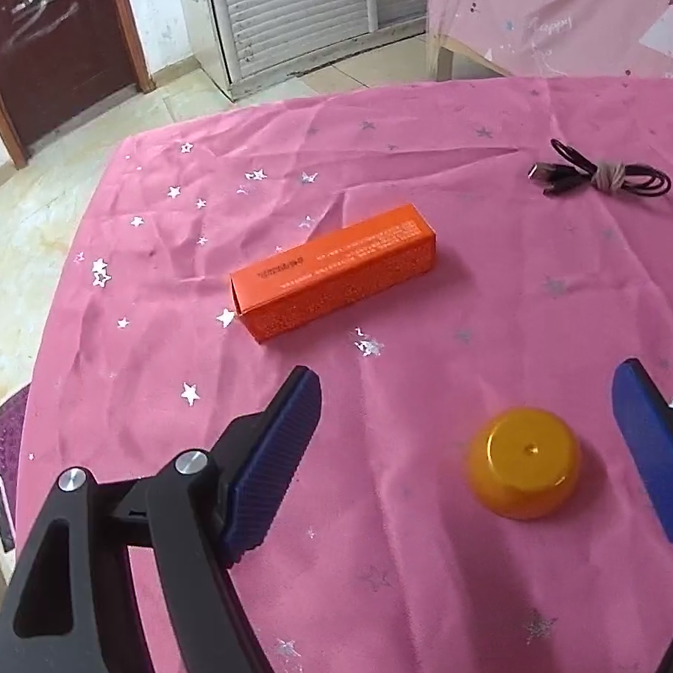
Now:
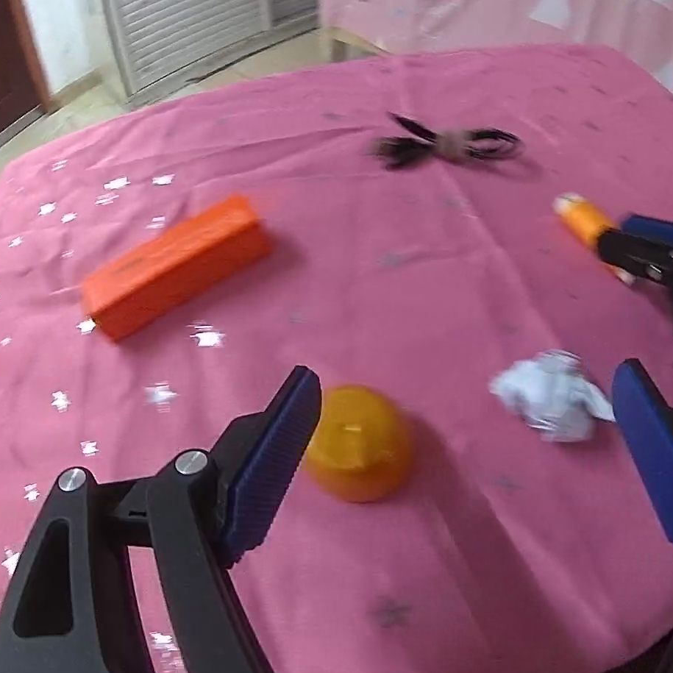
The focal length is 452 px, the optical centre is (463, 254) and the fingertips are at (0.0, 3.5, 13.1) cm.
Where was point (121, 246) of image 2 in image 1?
[265, 240]
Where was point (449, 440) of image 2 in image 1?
[608, 466]
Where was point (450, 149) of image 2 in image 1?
[606, 181]
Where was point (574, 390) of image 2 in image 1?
out of view
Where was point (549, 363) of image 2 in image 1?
out of view
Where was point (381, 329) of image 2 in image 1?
[546, 354]
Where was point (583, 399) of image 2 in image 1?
out of view
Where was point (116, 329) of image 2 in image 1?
[266, 327]
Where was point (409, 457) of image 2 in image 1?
[574, 479]
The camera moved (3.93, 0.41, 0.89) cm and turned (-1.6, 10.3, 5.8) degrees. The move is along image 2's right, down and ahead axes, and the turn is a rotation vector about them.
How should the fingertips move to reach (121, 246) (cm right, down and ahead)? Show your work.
In image 1: (265, 240)
Lens distortion: too large to triangulate
Depth ≈ 18.9 cm
Right of the camera ≈ -18.1 cm
Down from the camera ≈ -0.4 cm
Offset = (right, down, depth) − fingertips = (-18.1, -0.4, 18.9) − (0.0, 3.5, 13.1) = (-18.1, -3.9, 5.8) cm
Between the fingers? no
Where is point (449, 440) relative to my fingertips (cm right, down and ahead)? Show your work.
In image 1: (608, 466)
Lens distortion: too large to triangulate
Depth ≈ 15.4 cm
Right of the camera ≈ -0.5 cm
Down from the camera ≈ 6.8 cm
Offset = (right, down, depth) − fingertips = (-0.5, 6.8, 15.4) − (0.0, 3.5, 13.1) = (-0.5, 3.3, 2.3) cm
Between the fingers? no
